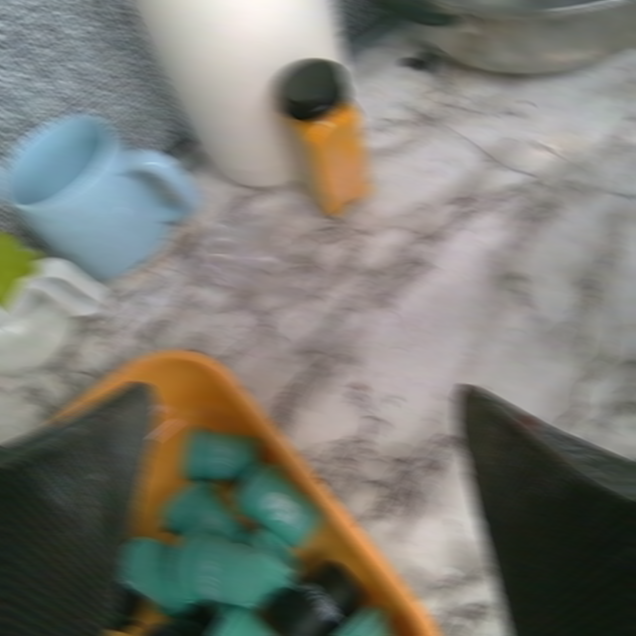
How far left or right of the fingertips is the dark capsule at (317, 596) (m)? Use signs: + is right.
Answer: 0.01
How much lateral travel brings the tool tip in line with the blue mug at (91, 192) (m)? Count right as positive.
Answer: -0.14
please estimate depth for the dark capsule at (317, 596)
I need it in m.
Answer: 0.27
